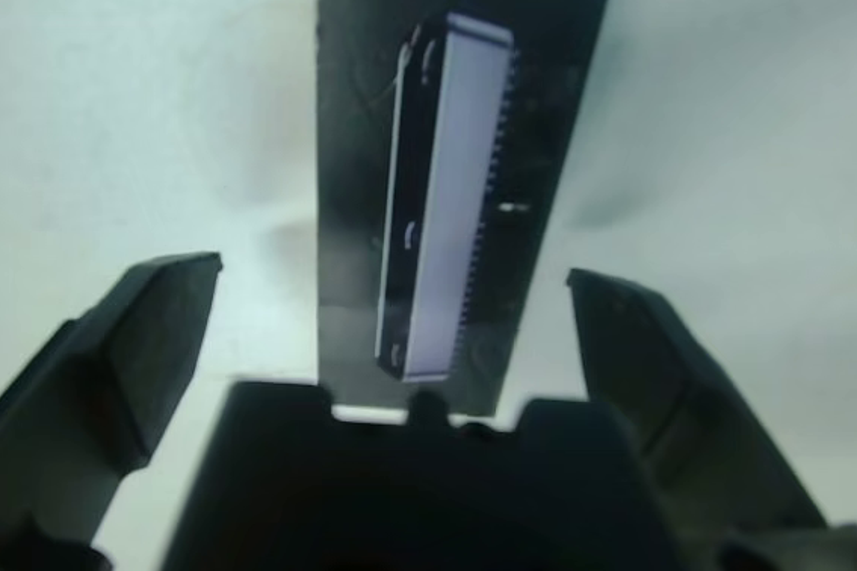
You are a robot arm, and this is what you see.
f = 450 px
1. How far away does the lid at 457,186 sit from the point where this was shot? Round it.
Roughly 10 cm.
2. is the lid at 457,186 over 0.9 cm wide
yes
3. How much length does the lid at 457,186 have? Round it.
I'd guess 9 cm.
